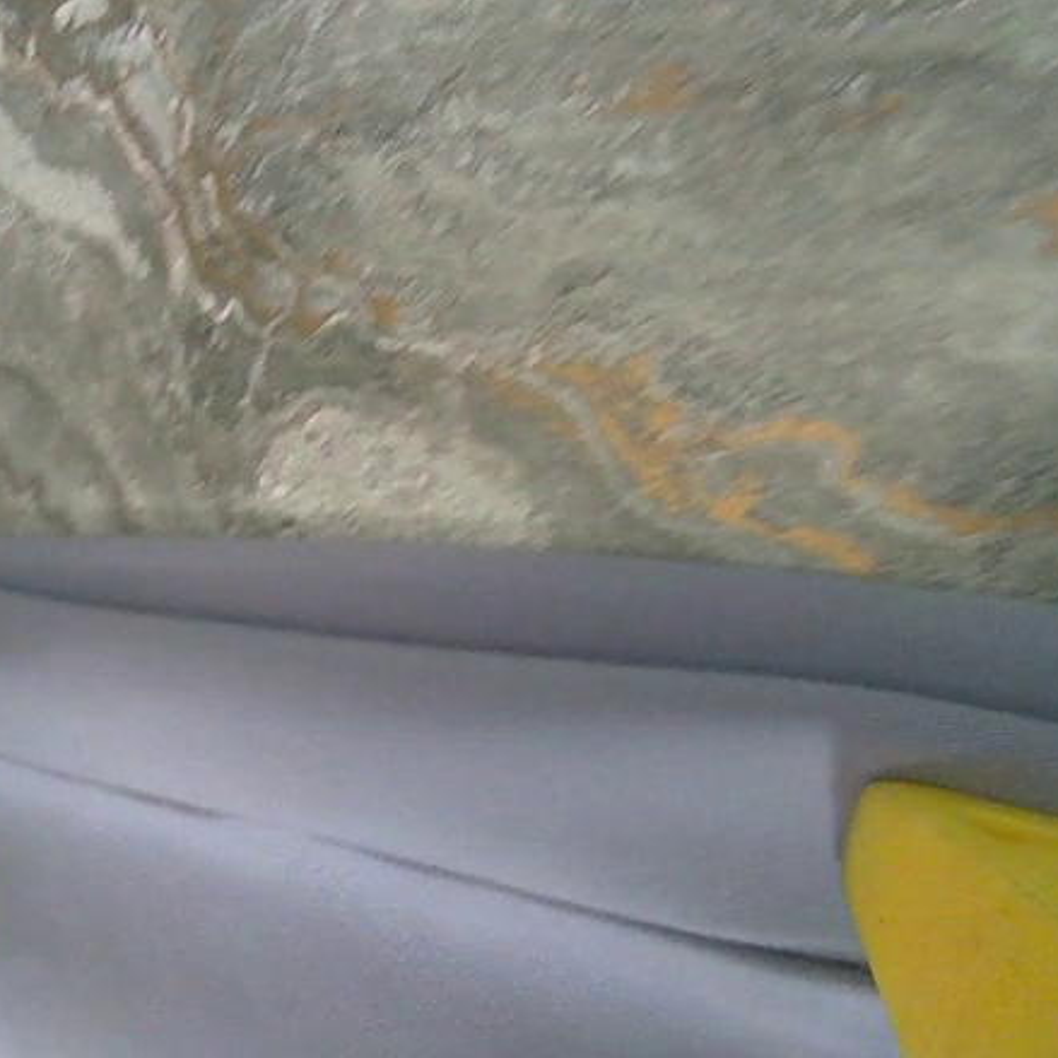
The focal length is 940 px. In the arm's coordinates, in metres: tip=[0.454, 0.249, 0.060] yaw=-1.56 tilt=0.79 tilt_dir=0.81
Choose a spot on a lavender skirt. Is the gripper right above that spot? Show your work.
Lavender skirt: at (471, 794)
Spot straight below the gripper: (544, 779)
Offset right in the image ≈ -0.010 m
Offset up in the image ≈ -0.003 m
Image right, in the arm's axes = (cos(yaw), sin(yaw)) = (cos(-1.56), sin(-1.56)) = (0.011, -1.000)
Image up, in the arm's axes = (-sin(yaw), cos(yaw)) = (1.000, 0.011)
Move = offset right × image right + offset up × image up = -0.010 × (0.011, -1.000) + (-0.003) × (1.000, 0.011) = (-0.003, 0.010) m
New position = tip + move = (0.454, 0.249) + (-0.003, 0.010) = (0.451, 0.259) m
Distance to move = √((-0.003)² + 0.010²) = 0.010 m
Lined up (within 0.02 m)? 0.010 < 0.02, so yes
